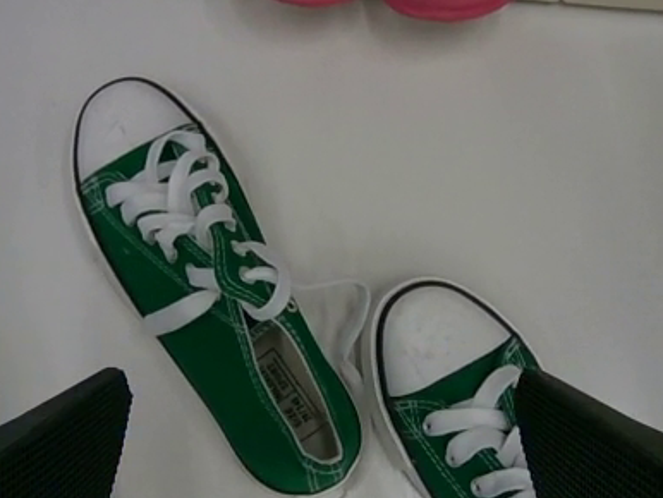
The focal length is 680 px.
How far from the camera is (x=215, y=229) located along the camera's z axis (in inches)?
12.23

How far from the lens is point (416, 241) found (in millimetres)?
394

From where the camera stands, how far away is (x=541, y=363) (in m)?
0.368

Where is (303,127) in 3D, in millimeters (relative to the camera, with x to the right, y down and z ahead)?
(-17, -73, 419)

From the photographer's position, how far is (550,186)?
40.5 cm

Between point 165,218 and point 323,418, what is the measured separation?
122mm

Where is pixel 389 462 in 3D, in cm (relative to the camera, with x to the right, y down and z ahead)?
(3.0, 11.3, 34.9)

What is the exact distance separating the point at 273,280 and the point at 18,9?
0.937ft

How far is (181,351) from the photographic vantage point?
33.3 cm

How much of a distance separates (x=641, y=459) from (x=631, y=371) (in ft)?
0.993

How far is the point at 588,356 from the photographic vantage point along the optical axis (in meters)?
0.370

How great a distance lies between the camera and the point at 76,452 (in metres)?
0.116

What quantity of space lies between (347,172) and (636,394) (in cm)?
20.6

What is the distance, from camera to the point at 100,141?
372 mm

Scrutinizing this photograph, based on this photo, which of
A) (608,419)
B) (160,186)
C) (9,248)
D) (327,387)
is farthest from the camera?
(9,248)

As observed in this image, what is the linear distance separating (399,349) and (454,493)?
0.239 feet

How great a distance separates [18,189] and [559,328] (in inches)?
12.84

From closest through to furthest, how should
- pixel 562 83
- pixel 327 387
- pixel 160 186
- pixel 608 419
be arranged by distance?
pixel 608 419
pixel 327 387
pixel 160 186
pixel 562 83

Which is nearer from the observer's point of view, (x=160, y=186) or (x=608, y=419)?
(x=608, y=419)

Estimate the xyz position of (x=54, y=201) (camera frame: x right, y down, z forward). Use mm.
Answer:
(-164, -28, 403)

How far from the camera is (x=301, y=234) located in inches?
15.56

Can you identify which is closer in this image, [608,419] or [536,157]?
[608,419]

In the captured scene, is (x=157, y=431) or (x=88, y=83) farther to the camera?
(x=88, y=83)
